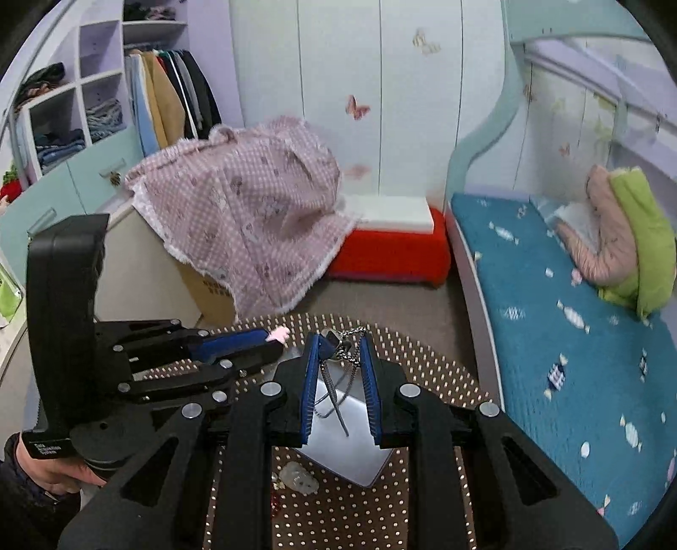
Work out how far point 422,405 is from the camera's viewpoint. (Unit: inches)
Its depth is about 2.6 in.
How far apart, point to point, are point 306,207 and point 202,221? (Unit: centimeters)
approx 43.8 cm
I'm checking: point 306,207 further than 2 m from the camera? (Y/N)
N.
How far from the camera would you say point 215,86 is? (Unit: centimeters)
99.3 cm or so.
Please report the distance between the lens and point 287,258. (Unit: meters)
1.008 m from the camera.
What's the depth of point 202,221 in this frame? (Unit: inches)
Depth: 29.7 in.
